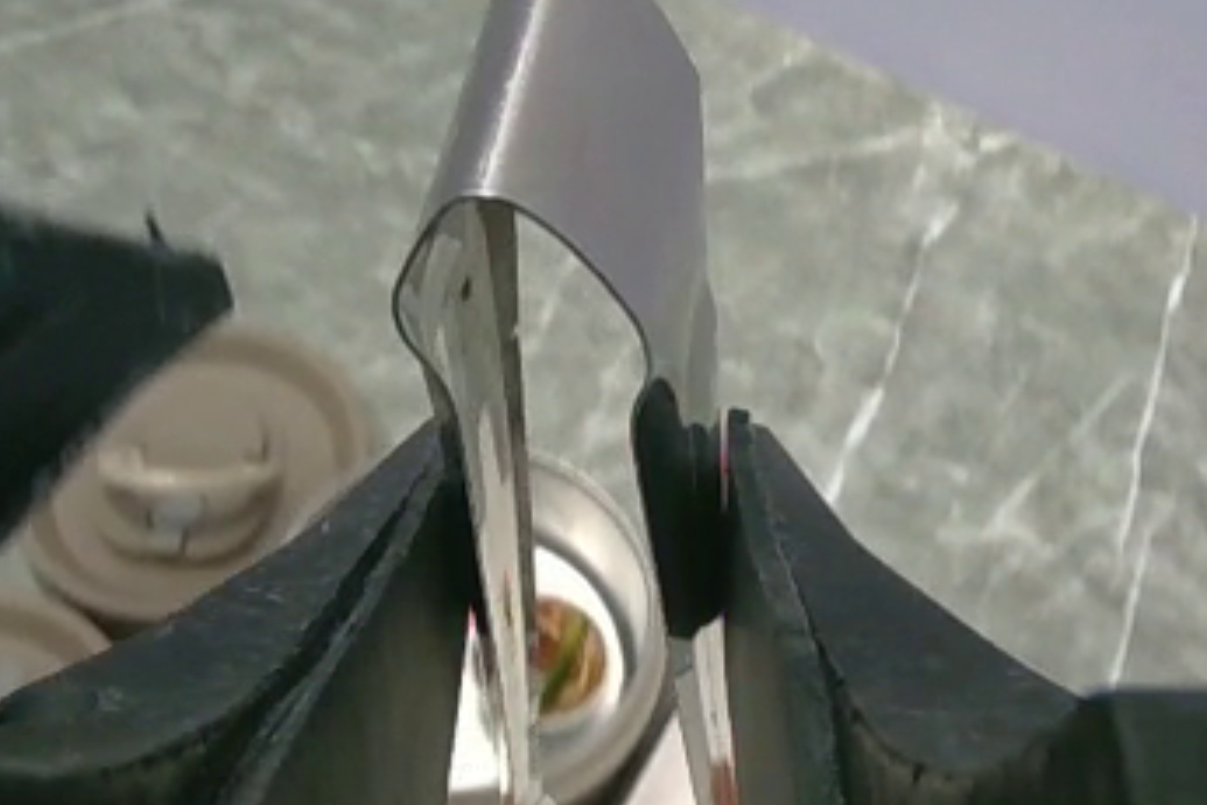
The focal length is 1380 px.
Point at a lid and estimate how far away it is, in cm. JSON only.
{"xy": [222, 456], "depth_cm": 45.4}
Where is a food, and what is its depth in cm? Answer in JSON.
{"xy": [565, 649], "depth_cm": 40.6}
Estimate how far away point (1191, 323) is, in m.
0.553
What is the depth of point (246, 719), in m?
0.072
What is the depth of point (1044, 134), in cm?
61.8
